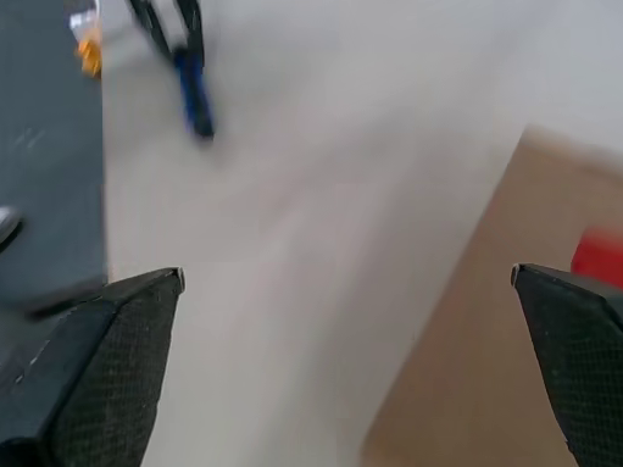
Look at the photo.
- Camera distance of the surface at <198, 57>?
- 28.2 cm
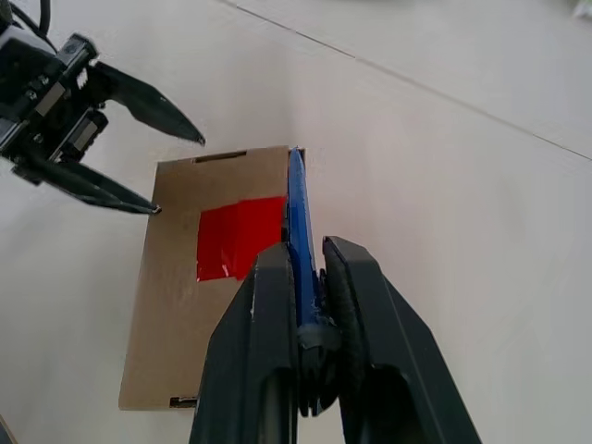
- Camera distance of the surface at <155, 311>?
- 15.6 cm
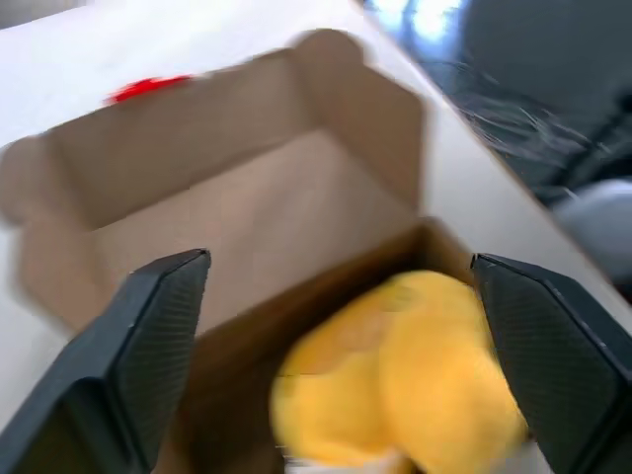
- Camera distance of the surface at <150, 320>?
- 6.4 cm
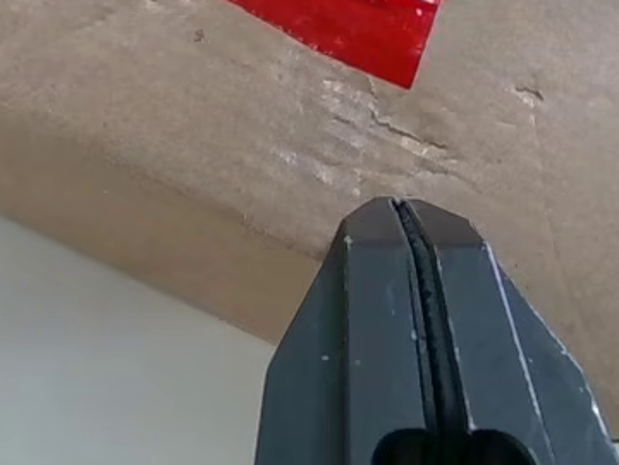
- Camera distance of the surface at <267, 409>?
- 6.6 cm
